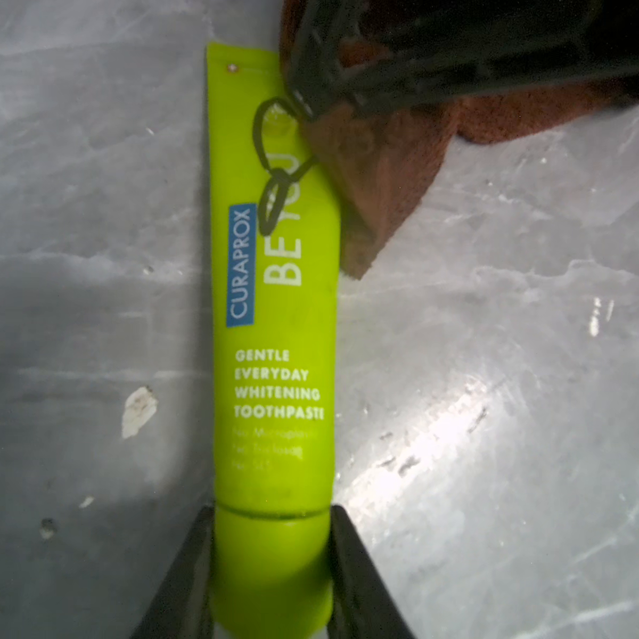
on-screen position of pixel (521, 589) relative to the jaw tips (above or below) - below
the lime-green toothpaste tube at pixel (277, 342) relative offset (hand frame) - 0 centimeters left, 4 centimeters up, 1 centimeter forward
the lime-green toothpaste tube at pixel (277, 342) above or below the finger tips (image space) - above
